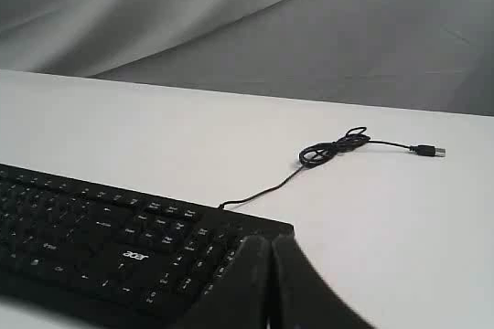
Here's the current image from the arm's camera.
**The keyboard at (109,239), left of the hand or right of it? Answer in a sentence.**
The keyboard at (109,239) lies to the gripper's left.

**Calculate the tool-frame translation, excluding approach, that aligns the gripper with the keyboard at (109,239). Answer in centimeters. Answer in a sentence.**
To center the keyboard at (109,239) on the tool axis, the gripper moves 13.2 centimeters left and 12.2 centimeters down.

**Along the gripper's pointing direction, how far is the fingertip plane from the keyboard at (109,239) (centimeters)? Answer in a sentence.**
The along-axis distance from the fingertips to the keyboard at (109,239) works out to 24.5 centimeters.

